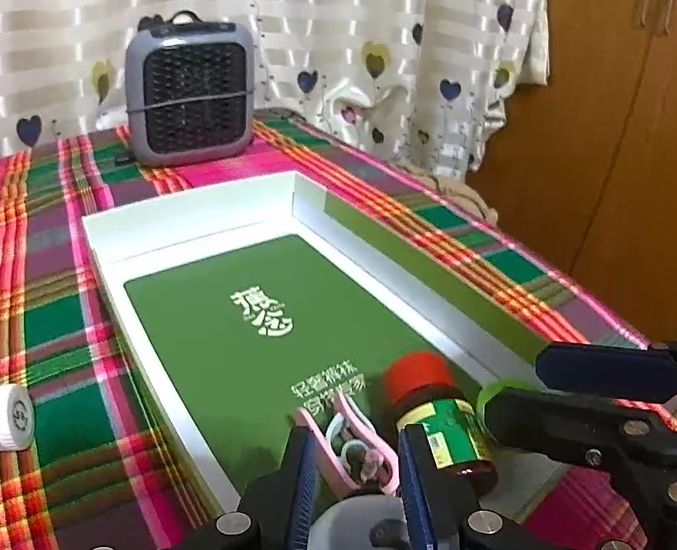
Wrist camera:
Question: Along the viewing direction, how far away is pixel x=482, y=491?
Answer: ~0.127 m.

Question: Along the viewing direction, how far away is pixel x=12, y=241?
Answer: ~0.262 m.

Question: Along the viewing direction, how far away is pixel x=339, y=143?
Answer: ~0.480 m.

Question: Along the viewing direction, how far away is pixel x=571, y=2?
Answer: ~0.722 m.

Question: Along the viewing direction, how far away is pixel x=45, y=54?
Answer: ~0.477 m.

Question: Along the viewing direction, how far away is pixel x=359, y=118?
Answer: ~0.876 m.

